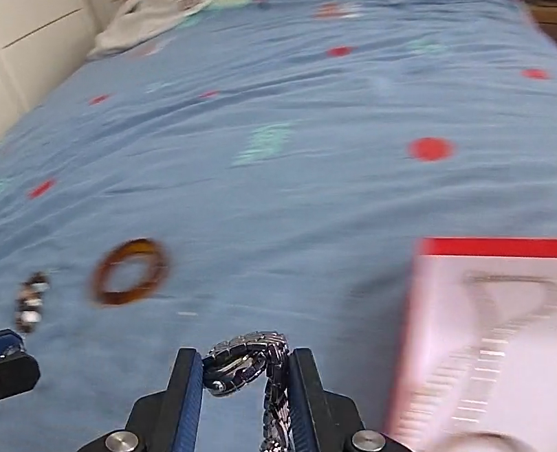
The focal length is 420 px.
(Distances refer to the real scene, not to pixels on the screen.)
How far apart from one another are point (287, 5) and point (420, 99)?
2.646 ft

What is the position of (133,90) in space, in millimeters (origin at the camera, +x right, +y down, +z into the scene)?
(-309, -300, 854)

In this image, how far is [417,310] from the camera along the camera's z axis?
248 millimetres

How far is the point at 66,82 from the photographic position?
49.03 inches

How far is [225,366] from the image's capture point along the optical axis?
116mm

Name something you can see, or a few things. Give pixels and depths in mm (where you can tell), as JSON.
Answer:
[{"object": "bracelet", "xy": [32, 310]}, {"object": "bangle", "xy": [132, 282]}, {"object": "silver watch", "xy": [275, 358], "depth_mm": 114}]

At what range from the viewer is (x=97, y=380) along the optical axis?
0.298m

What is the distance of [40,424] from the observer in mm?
276

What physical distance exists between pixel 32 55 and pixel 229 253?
65.89 inches

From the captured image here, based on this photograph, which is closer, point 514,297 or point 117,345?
point 514,297

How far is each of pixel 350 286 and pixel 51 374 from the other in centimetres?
26.4

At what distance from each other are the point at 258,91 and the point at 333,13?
491 mm

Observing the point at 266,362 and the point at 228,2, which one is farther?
the point at 228,2

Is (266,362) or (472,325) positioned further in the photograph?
(472,325)

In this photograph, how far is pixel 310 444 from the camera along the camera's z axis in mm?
79

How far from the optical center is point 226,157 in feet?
1.683

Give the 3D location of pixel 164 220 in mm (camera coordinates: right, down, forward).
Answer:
(-121, -7, 438)

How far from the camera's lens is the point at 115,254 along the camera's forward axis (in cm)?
40.8
